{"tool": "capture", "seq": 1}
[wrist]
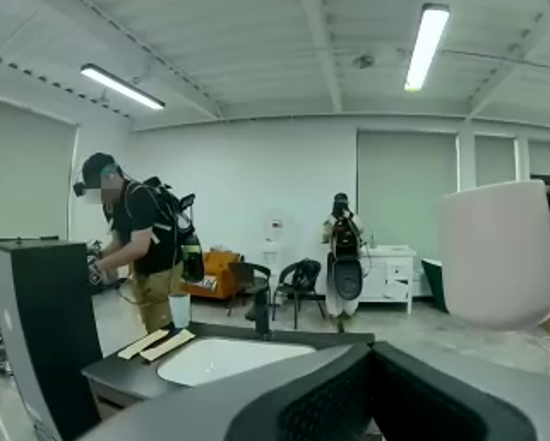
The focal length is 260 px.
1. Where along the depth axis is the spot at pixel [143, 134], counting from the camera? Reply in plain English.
The z-distance from the camera to the spot at pixel [143, 134] is 4.65 m.
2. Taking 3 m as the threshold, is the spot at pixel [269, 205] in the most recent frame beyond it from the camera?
yes
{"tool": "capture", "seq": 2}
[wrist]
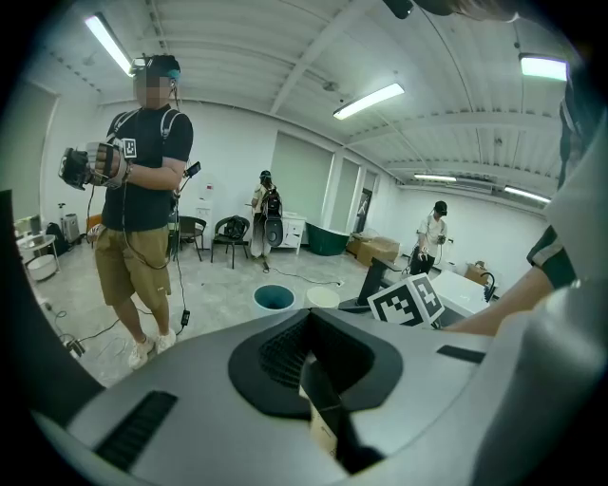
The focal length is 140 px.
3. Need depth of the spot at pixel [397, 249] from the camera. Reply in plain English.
The depth of the spot at pixel [397, 249] is 3.10 m.
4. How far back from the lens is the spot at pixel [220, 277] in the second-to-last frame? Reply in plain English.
The estimated depth of the spot at pixel [220, 277] in the second-to-last frame from the camera is 3.44 m.
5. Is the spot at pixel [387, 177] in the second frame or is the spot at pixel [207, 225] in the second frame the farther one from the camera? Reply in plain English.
Comparing how far the spot at pixel [387, 177] in the second frame and the spot at pixel [207, 225] in the second frame are from the camera, the farther is the spot at pixel [387, 177] in the second frame.
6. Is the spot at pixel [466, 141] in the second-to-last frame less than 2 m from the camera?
no
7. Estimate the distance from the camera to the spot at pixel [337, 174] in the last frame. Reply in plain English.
The spot at pixel [337, 174] in the last frame has a depth from the camera of 3.52 m.
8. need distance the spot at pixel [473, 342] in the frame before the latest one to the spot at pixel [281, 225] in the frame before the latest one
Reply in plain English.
The Euclidean distance from the spot at pixel [473, 342] in the frame before the latest one to the spot at pixel [281, 225] in the frame before the latest one measures 2.76 m.
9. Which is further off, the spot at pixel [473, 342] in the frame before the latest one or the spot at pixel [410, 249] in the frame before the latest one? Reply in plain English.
Of the spot at pixel [473, 342] in the frame before the latest one and the spot at pixel [410, 249] in the frame before the latest one, the one with the larger depth is the spot at pixel [410, 249] in the frame before the latest one.
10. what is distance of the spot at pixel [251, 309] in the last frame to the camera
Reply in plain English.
Relative to the camera, the spot at pixel [251, 309] in the last frame sits at a depth of 1.31 m.
